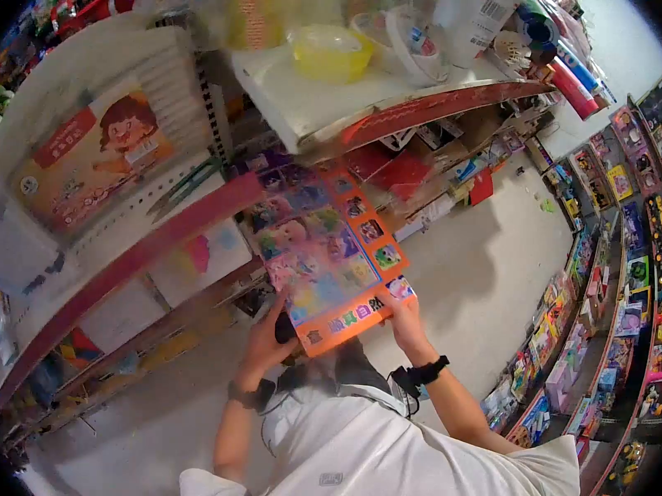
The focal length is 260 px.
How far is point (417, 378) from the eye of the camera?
0.380 meters

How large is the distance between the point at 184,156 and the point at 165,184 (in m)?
0.039

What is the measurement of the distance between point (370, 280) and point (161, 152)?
1.316ft

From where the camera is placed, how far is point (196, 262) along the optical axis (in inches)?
17.61

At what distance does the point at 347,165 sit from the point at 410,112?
39.1 centimetres

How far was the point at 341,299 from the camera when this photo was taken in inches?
18.11

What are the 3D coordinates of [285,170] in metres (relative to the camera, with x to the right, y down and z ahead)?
(-0.101, -0.173, 0.544)

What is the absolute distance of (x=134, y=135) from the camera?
17.4cm

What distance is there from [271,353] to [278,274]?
0.148 m

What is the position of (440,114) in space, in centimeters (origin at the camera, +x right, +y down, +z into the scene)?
(10.1, -12.3, 19.6)

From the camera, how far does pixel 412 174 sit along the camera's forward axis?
61.9 centimetres

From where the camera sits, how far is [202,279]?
1.540ft

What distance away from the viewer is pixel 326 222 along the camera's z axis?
507 millimetres

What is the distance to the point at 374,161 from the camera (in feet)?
1.988

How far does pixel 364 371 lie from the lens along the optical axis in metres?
0.870

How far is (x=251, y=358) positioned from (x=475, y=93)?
516 mm

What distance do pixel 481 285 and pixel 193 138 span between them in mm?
2056

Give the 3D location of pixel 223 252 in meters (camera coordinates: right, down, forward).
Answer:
(-0.213, 0.010, 0.475)
